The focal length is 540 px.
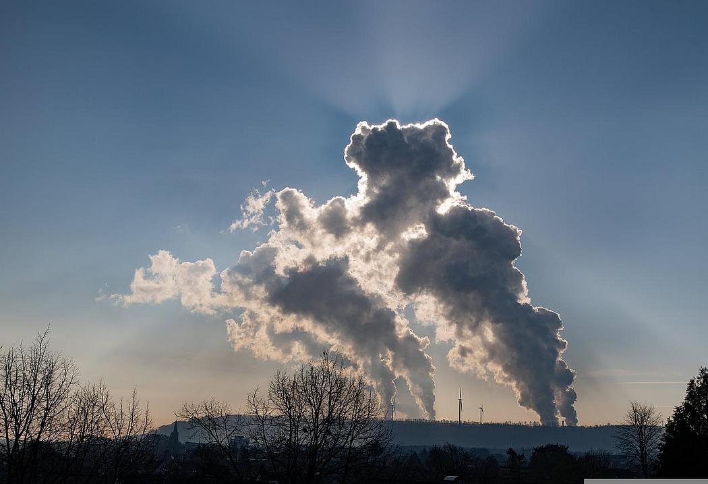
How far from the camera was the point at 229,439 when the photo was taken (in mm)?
32062

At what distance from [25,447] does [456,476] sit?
26362 millimetres

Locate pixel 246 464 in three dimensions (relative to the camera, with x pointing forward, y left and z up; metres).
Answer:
(46.88, 9.25, -19.09)

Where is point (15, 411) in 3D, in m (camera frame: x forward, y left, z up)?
(22.48, 13.98, -6.98)

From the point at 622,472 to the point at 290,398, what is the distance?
2616 inches

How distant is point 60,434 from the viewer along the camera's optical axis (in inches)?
965

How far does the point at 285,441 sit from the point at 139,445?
7935 mm

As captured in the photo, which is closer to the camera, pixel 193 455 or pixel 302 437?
pixel 302 437

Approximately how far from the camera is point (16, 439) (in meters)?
21.8

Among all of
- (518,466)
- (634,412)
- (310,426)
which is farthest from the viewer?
(518,466)

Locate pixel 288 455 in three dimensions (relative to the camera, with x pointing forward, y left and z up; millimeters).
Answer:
(29922, 3610, -11702)

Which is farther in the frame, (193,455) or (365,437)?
(193,455)

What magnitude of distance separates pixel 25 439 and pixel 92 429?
14.1ft

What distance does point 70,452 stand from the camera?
85.6 feet

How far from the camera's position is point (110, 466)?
91.5ft

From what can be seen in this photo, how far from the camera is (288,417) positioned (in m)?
31.9

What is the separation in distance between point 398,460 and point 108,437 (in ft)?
148

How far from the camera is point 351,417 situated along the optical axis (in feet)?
106

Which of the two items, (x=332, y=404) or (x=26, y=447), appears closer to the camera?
(x=26, y=447)

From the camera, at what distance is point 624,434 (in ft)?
168

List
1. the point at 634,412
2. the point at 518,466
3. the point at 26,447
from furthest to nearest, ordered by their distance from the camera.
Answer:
the point at 518,466 → the point at 634,412 → the point at 26,447

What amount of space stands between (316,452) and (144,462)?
12.8 m

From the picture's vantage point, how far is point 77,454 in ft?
73.8
